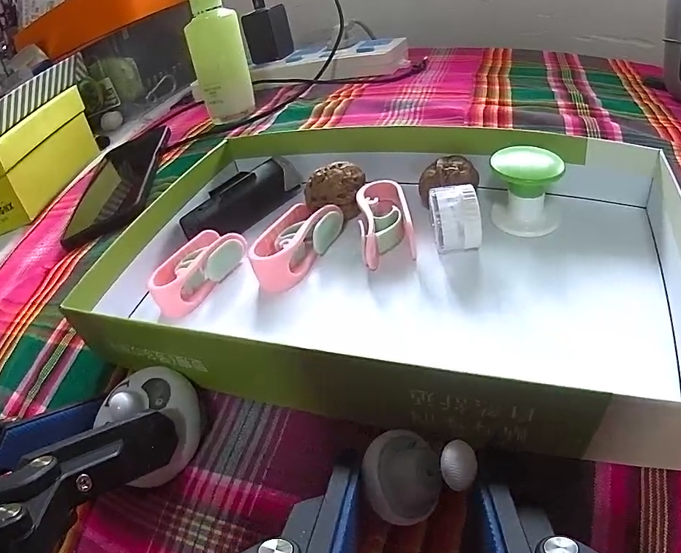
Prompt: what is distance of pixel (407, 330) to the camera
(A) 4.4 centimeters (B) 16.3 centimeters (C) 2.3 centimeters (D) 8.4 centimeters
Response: (B)

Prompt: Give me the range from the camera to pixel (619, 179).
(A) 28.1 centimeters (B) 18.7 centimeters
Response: (B)

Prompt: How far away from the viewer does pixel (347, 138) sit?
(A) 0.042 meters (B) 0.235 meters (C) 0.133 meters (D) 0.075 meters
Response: (B)

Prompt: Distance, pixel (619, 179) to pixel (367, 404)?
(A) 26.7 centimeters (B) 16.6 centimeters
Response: (B)

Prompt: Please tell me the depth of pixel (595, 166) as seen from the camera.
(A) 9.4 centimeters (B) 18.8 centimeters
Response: (B)

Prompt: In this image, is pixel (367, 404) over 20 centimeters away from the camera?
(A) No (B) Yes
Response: (A)

